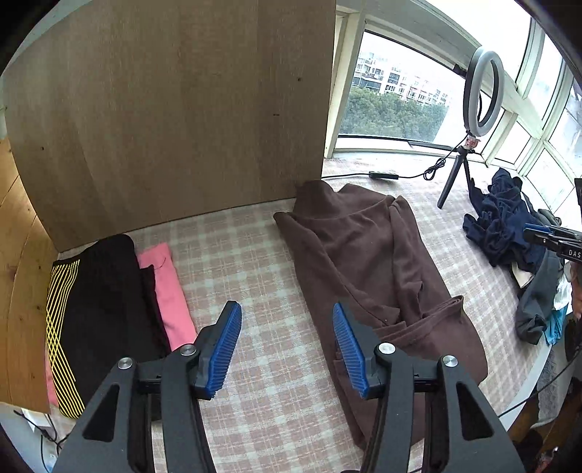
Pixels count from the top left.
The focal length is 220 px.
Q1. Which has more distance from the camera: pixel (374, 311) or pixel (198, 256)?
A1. It would be pixel (198, 256).

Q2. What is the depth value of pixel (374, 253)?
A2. Roughly 0.329m.

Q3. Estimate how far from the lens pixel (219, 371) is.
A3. 0.074m.

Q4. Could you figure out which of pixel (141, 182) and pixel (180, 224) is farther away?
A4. Pixel (180, 224) is farther.

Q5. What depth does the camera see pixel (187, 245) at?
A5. Approximately 0.323m.

